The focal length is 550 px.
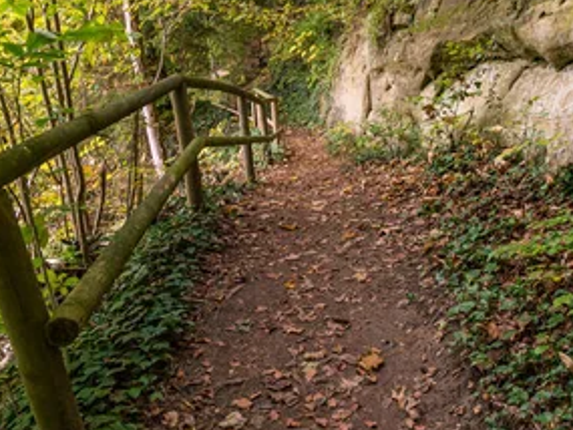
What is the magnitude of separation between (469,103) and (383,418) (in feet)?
15.7

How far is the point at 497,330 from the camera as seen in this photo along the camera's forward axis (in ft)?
11.6

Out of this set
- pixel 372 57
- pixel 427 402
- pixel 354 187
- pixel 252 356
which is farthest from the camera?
pixel 372 57

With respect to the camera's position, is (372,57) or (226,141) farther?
(372,57)

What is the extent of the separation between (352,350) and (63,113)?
10.6 ft

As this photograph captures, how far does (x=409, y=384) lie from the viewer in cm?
366

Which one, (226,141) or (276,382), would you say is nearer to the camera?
(276,382)

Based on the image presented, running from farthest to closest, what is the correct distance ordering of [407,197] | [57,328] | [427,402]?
[407,197], [427,402], [57,328]

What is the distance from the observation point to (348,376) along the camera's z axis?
3.84 metres

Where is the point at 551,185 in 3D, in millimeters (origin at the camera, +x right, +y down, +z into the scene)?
(2499, -272, 4828)

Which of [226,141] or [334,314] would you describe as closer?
[334,314]

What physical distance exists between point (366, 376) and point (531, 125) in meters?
3.39

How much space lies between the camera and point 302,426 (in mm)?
3450

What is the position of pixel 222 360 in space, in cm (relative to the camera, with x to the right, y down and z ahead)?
(-40, 100, 406)

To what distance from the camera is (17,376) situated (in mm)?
4496

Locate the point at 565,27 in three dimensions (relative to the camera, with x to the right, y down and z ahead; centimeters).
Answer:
(283, -192, 510)

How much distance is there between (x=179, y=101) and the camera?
232 inches

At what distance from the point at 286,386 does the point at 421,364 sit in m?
0.92

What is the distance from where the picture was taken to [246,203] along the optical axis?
286 inches

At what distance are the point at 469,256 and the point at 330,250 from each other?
1.62 metres

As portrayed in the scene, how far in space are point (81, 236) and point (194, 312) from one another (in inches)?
68.1

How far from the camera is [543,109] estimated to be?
5415mm

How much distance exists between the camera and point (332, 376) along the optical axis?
3860 mm
